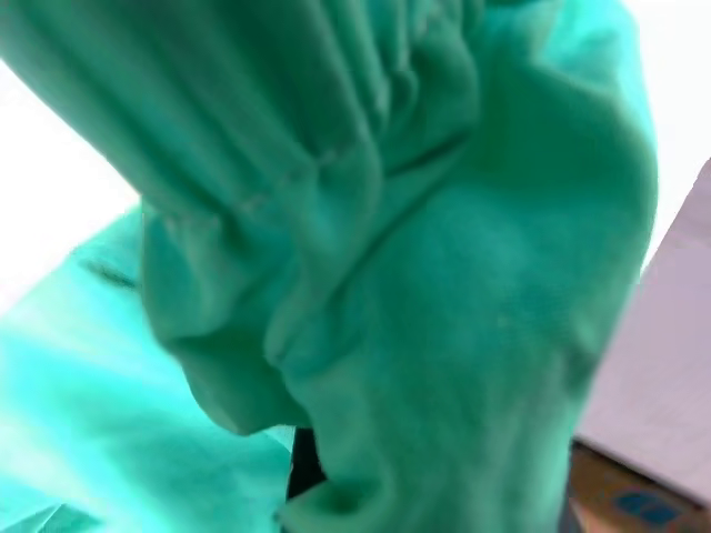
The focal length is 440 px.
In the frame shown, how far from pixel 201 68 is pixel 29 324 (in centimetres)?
7.7

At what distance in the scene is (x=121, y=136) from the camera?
66 millimetres

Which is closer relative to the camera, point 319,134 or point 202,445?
point 319,134

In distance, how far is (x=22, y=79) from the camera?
0.213 ft

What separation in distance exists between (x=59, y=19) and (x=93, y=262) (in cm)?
5.6

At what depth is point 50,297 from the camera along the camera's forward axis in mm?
101

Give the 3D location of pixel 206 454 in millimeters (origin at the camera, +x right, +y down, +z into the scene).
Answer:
(-34, 44, 101)

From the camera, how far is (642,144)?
73 millimetres

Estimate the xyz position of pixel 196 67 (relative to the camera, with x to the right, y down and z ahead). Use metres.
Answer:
(-0.022, -0.028, 0.061)

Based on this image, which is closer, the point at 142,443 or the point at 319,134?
the point at 319,134

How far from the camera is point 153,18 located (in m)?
0.06

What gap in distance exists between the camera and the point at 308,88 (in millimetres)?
65

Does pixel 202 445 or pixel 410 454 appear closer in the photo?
pixel 410 454

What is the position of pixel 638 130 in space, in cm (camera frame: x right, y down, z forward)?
(4.8, -2.3, 7.3)

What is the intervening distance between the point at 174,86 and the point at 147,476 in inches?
3.43

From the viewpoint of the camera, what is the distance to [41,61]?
6.2cm

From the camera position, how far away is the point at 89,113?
6.4 centimetres

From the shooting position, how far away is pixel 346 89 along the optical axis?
66 millimetres
